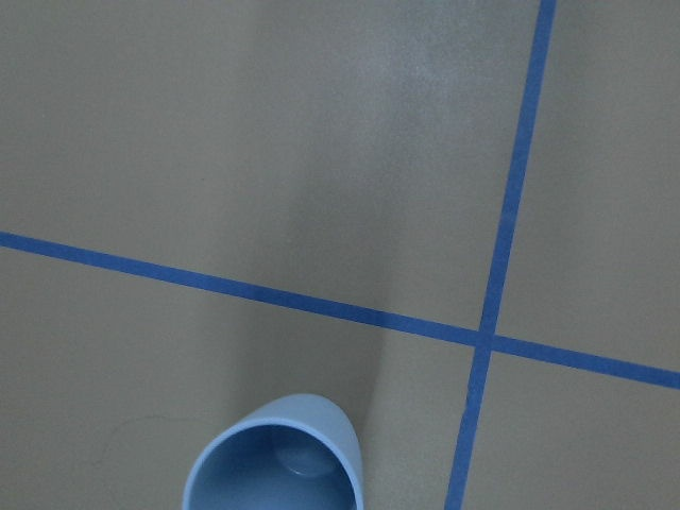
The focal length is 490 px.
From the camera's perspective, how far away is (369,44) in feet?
1.062

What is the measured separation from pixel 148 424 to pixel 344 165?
0.216 meters

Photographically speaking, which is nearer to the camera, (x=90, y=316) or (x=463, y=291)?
(x=463, y=291)

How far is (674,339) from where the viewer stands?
0.972ft

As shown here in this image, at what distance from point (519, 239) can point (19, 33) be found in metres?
0.376

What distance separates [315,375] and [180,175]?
0.161m

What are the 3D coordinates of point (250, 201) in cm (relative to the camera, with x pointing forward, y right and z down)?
(32.6, -6.0, -3.5)

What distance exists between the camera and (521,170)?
310 millimetres

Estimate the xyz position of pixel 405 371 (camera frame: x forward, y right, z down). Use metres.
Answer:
(0.311, 0.041, 0.075)

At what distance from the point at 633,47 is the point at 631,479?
267 millimetres

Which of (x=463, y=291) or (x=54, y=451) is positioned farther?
(x=54, y=451)

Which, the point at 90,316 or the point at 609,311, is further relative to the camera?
the point at 90,316

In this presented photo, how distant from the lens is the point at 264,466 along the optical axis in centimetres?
30.0

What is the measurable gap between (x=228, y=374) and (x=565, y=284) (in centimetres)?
22.2

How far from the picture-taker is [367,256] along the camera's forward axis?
1.040 feet

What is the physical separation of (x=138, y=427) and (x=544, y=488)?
26.2 cm

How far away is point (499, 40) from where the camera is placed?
31.5 cm

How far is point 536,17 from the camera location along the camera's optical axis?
0.314 metres

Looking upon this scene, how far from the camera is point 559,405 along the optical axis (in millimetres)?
301

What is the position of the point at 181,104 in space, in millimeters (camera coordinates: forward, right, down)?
(334, -109, -101)

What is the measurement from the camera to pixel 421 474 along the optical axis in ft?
1.008
